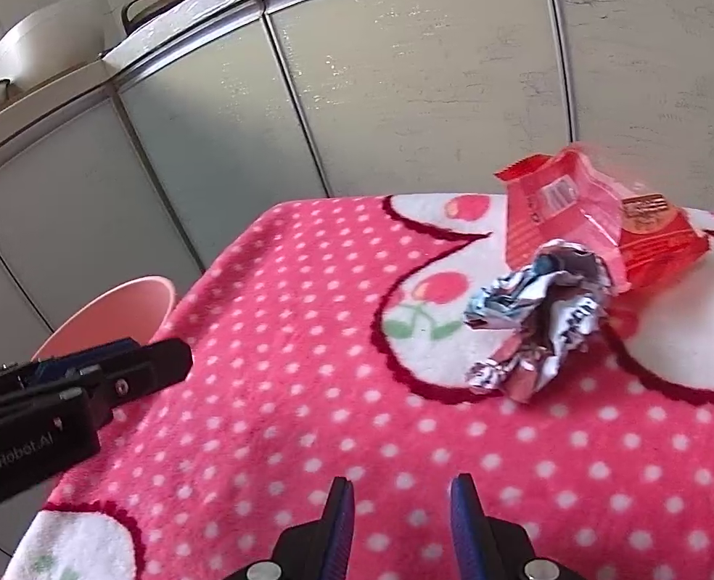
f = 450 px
Between the point at (314, 275) and the point at (202, 438), the greater distance from the camera belongs to the point at (314, 275).
In this image, the depth of the point at (667, 154) is roughly 488 millimetres.
From where the picture was taken, the point at (185, 182) is about 849 millimetres away.
